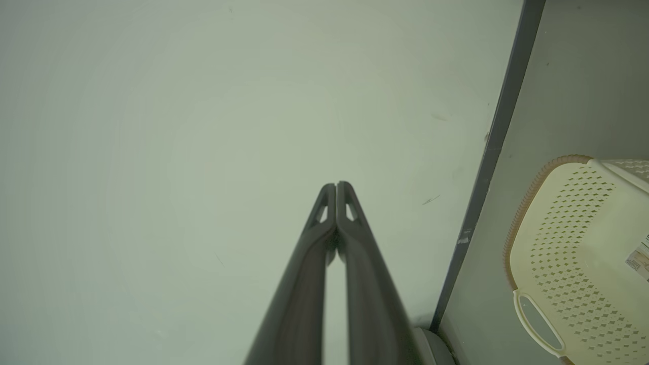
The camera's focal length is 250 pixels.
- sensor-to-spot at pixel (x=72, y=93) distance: 42 cm
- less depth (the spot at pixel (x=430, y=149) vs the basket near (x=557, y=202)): the basket near (x=557, y=202)
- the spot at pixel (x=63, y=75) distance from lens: 40 cm
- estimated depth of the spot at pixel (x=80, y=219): 56 cm
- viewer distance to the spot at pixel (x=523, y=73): 53 cm
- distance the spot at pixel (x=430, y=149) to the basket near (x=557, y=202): 29 cm
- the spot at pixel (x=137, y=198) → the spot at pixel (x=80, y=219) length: 15 cm
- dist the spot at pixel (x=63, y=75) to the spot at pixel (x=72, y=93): 3 cm
